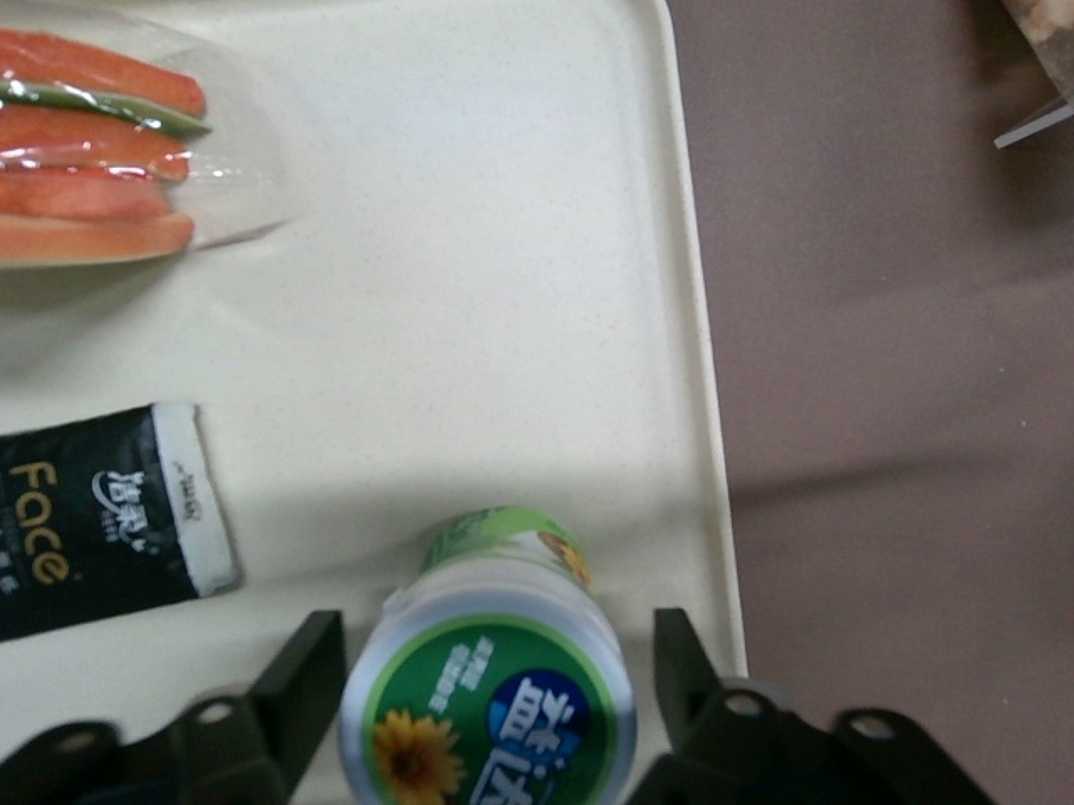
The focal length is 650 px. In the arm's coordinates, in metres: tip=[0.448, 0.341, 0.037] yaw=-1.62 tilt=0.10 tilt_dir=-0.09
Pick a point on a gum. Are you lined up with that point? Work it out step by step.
Gum: at (489, 703)
Where the gripper would land: (503, 625)
Gap right in the picture ≈ 0.001 m
Gap up in the picture ≈ 0.001 m
Picture right, in the arm's axes = (cos(yaw), sin(yaw)) = (cos(-1.62), sin(-1.62)) = (-0.049, -0.999)
Picture up, in the arm's axes = (-sin(yaw), cos(yaw)) = (0.999, -0.049)
Move = gap right * picture right + gap up * picture up = 0.001 * (-0.049, -0.999) + 0.001 * (0.999, -0.049) = (0.001, -0.001) m
Goal = tip + move = (0.448, 0.341) + (0.001, -0.001) = (0.449, 0.340) m
Distance to move = sqrt(0.001^2 + (-0.001)^2) = 0.001 m
Lined up (within 0.02 m)? 0.001 < 0.02, so yes
